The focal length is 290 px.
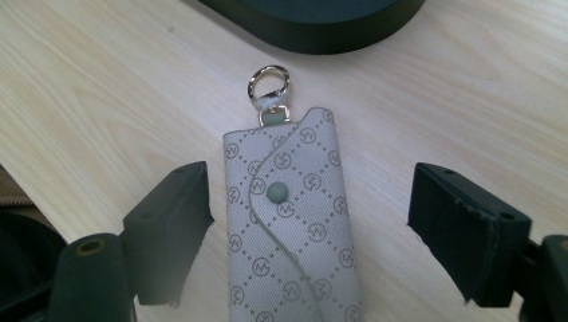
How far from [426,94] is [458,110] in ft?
0.066

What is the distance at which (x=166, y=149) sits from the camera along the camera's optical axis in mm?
188

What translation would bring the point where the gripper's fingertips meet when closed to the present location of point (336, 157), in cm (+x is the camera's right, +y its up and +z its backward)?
(1.9, 0.8, -3.9)

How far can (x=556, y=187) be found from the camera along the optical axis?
5.99 inches

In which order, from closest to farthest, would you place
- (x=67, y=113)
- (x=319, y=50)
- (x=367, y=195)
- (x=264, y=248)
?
(x=264, y=248) < (x=367, y=195) < (x=319, y=50) < (x=67, y=113)

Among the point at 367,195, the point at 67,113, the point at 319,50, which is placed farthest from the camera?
the point at 67,113

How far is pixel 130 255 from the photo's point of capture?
66mm

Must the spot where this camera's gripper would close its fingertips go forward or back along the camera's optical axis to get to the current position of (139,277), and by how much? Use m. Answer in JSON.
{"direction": "back", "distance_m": 0.046}

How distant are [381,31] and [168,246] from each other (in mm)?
174

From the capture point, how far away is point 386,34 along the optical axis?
7.30 inches

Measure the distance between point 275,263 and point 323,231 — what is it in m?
0.028

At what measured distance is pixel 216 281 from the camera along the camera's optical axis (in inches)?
6.36

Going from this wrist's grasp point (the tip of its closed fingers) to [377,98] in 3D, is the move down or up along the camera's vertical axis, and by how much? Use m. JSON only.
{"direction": "up", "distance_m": 0.045}

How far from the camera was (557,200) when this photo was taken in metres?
0.150

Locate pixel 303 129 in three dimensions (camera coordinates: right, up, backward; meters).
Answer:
(0.010, 0.016, -0.151)

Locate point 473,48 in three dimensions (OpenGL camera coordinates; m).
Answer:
(0.118, 0.069, -0.180)

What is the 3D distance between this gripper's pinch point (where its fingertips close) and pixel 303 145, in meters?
0.039

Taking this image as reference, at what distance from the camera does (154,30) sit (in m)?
0.217

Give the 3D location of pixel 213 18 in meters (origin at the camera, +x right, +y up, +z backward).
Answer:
(-0.051, 0.104, -0.212)

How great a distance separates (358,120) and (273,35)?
0.252 feet

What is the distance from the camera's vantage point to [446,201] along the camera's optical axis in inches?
3.09

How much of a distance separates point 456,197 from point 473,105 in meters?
0.124

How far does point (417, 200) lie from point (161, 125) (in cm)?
16.4

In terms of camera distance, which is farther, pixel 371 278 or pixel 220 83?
pixel 220 83

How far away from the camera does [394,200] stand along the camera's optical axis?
0.529 ft

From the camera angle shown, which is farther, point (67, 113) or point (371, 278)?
point (67, 113)

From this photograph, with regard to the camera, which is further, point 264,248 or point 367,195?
point 367,195
